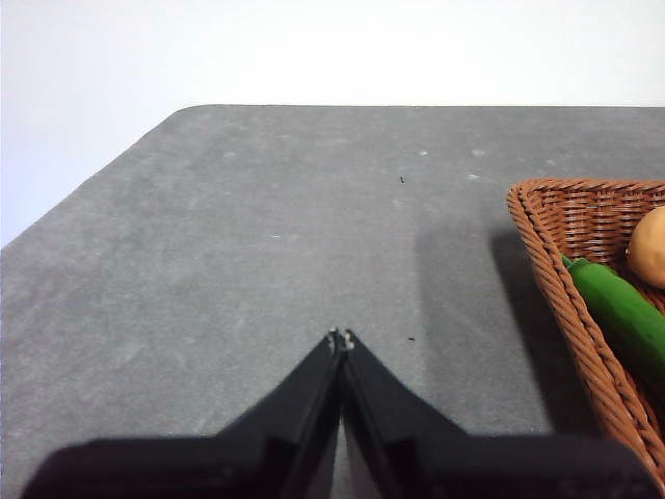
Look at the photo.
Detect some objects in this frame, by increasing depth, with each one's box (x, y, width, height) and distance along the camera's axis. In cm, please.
- green cucumber: [563, 256, 102, 152], 25.4 cm
- brown wicker basket: [507, 179, 158, 314], 35.1 cm

